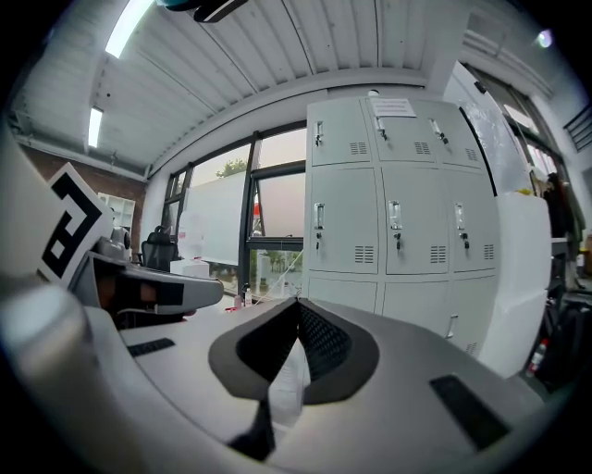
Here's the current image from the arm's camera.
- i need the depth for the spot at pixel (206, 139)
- 174 cm
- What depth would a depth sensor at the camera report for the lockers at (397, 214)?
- 46 cm
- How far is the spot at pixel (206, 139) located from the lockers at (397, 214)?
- 265 cm
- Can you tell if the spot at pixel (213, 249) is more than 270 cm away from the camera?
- No
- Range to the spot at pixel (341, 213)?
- 53 cm
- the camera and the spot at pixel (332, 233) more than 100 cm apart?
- No
